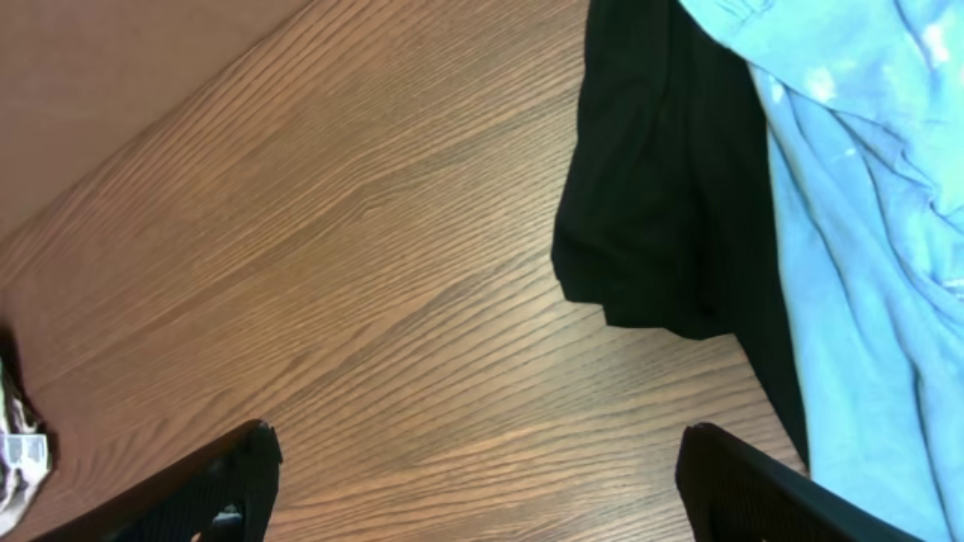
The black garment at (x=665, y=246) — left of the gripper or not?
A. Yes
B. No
B.

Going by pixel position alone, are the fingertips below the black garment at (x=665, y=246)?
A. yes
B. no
A.

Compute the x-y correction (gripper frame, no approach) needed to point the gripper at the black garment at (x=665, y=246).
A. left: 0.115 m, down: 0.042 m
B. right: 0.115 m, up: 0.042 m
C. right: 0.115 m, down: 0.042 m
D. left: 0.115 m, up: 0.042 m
C.

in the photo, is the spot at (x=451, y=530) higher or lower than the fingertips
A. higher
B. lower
B.

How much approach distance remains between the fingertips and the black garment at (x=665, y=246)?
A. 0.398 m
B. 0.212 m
B.

